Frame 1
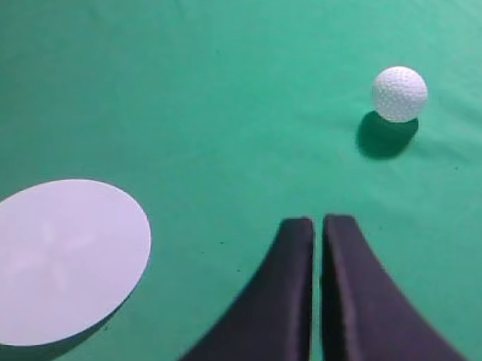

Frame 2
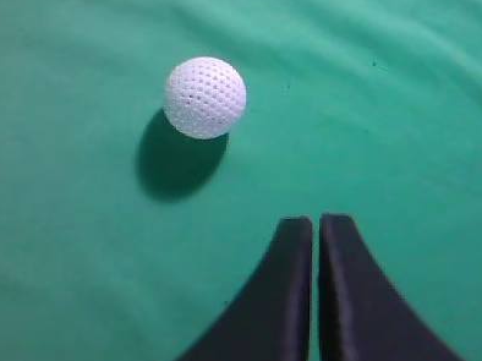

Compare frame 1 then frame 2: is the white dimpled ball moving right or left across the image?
Left
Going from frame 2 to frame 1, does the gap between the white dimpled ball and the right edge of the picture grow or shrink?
Shrink
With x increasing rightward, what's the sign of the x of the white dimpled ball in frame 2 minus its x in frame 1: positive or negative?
Negative
